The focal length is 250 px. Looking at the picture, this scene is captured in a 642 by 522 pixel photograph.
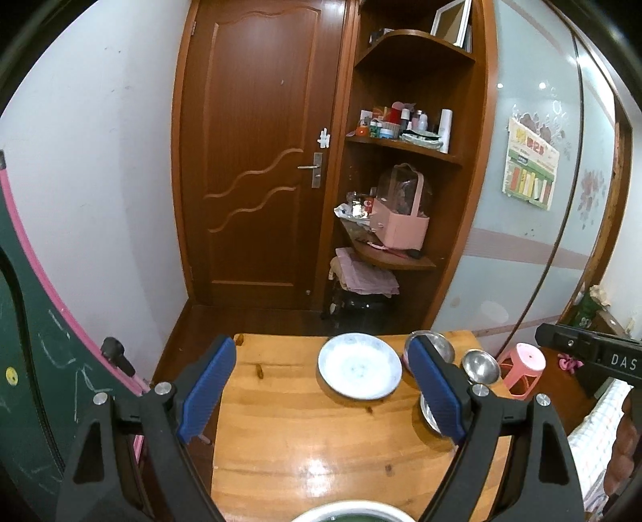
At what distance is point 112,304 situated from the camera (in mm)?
686

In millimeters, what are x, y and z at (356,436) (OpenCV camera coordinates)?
(66, 294, 369)

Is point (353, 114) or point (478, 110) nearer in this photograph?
point (478, 110)

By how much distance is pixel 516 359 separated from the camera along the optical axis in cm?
100.1

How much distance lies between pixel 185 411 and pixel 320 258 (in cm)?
143.2

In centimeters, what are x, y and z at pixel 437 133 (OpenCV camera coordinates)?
(45.8, -54.0, 77.1)

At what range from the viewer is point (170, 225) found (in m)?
1.187

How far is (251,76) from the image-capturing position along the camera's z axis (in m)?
0.920

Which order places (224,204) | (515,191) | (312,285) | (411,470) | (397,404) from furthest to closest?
1. (312,285)
2. (224,204)
3. (515,191)
4. (397,404)
5. (411,470)

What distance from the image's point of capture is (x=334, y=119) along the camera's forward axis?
42.44 inches

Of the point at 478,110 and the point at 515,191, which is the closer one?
the point at 478,110

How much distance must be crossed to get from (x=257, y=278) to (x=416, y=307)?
3.204 feet

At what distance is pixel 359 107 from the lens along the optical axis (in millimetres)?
1050

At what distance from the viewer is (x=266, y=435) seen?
0.355 meters

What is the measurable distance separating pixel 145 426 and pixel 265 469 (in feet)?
1.218

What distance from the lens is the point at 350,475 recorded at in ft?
0.989

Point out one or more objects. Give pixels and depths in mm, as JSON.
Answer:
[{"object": "white plate", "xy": [360, 372], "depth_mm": 492}, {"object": "corner shelf", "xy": [415, 262], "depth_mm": 895}, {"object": "wooden table", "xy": [301, 442], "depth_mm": 352}, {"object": "wooden door", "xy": [257, 169], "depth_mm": 1193}]

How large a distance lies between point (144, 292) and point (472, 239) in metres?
1.409
